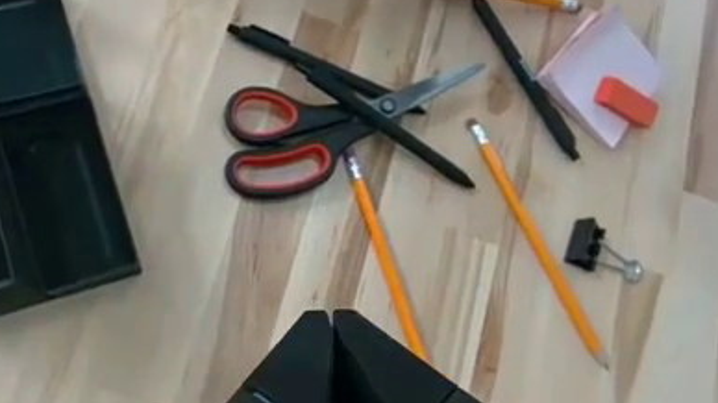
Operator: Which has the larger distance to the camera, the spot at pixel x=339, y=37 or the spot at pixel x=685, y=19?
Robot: The spot at pixel x=685, y=19
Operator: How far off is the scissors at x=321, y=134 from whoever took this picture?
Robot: 15.7 inches
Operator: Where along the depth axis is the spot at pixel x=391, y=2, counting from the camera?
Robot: 17.5 inches
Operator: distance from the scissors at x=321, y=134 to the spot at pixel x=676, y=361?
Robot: 11.5 inches
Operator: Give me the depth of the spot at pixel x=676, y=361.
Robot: 17.2 inches
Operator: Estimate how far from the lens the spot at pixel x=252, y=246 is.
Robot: 14.5 inches
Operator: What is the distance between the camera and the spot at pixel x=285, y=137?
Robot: 15.4 inches
